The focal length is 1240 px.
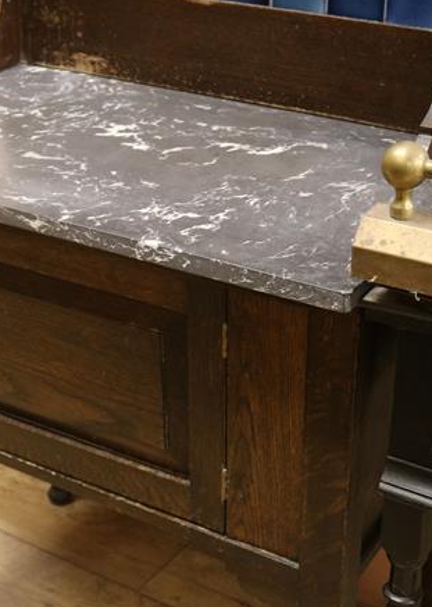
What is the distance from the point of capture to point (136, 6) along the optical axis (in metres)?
1.85

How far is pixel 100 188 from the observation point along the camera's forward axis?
1.51m

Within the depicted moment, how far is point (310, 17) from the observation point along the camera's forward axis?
1.71 meters

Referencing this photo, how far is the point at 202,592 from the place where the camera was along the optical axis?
2.16 meters

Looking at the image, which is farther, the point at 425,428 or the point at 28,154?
the point at 28,154

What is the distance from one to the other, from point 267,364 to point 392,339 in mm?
145

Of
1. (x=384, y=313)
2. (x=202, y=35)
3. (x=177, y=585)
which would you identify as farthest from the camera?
(x=177, y=585)

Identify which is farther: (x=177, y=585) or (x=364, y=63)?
(x=177, y=585)

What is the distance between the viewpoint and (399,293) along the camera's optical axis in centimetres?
124

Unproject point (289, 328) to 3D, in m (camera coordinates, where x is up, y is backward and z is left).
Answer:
(-0.03, -1.37, -0.08)

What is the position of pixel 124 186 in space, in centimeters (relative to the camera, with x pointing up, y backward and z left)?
(14, -152, 11)

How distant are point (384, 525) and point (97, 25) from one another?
35.6 inches

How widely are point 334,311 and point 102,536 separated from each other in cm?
113

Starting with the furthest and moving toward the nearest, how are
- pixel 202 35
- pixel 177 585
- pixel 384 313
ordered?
pixel 177 585 → pixel 202 35 → pixel 384 313

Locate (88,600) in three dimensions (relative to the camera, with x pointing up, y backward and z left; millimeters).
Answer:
(-515, -2140, 221)

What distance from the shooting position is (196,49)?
71.8 inches

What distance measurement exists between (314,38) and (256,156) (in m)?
0.22

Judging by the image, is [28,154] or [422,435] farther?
[28,154]

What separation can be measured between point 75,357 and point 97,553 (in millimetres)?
774

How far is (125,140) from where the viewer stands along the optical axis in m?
1.67

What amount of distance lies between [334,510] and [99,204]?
1.47 ft

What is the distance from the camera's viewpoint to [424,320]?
1.22 meters

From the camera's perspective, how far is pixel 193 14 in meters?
1.81
